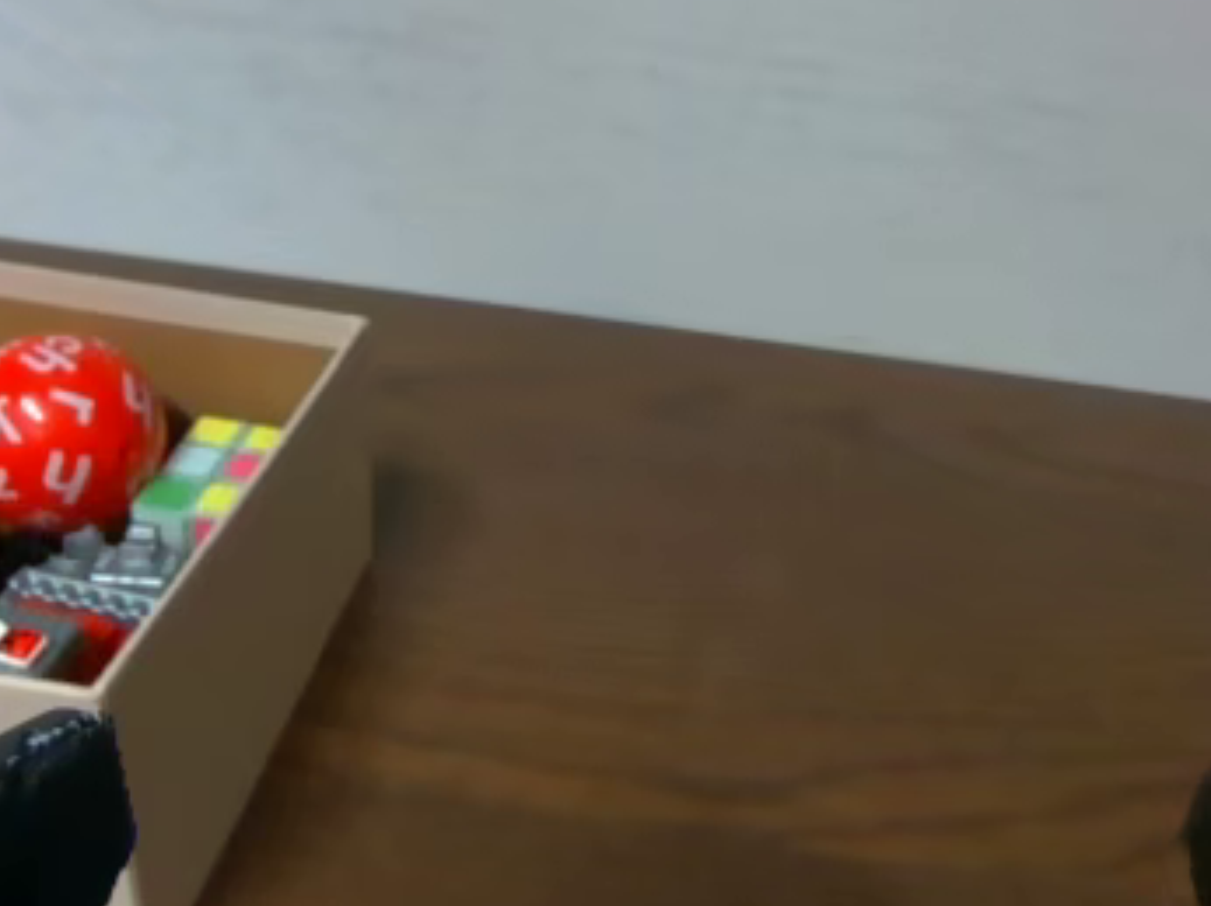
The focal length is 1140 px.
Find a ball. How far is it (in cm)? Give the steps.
Position in the image: (54, 435)
Opposite edges: (56, 337), (56, 529)
Apparent span = 529 − 337 = 192 px
Actual span ≈ 5.9 cm
Distance = focal length × actual span ÷ apparent span = 1140 × 5.9 ÷ 192 = 35.0 cm
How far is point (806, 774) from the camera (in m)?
0.371
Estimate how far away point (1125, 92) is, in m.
0.569
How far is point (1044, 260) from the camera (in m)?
0.616
